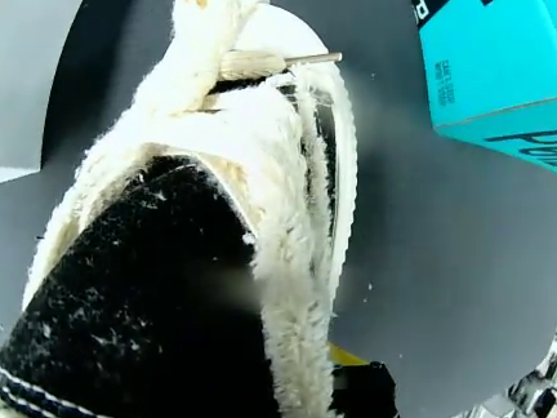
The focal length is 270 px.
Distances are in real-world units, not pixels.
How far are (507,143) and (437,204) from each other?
0.359 feet

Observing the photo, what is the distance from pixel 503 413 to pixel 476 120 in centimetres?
188.5

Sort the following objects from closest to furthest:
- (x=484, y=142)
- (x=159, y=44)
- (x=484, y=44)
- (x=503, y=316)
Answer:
(x=484, y=44) → (x=159, y=44) → (x=484, y=142) → (x=503, y=316)

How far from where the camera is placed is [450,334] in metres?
0.244

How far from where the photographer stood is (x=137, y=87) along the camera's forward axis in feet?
0.656

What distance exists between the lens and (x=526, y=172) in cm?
25.2

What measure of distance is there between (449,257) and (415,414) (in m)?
0.219

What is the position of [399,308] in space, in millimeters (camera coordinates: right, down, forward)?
(116, 96, 234)

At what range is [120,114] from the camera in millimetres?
199

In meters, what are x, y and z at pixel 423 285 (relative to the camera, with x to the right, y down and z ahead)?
(0.144, 0.074, 0.236)

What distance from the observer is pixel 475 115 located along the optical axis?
0.558ft

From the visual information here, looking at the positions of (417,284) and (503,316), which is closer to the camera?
(417,284)

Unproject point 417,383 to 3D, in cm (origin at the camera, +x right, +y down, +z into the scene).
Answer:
(16.1, 20.4, 24.2)

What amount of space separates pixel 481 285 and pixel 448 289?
59 millimetres

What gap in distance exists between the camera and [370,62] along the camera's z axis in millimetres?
223

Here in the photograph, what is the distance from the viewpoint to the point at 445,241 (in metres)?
0.237

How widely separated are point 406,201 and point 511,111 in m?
0.128

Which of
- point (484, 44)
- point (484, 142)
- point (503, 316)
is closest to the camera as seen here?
point (484, 44)

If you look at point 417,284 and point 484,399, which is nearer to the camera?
point 417,284

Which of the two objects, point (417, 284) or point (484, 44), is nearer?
point (484, 44)

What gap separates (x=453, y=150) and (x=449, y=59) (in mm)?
95

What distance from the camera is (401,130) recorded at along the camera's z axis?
0.748 ft

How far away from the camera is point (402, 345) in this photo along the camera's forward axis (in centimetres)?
23.6
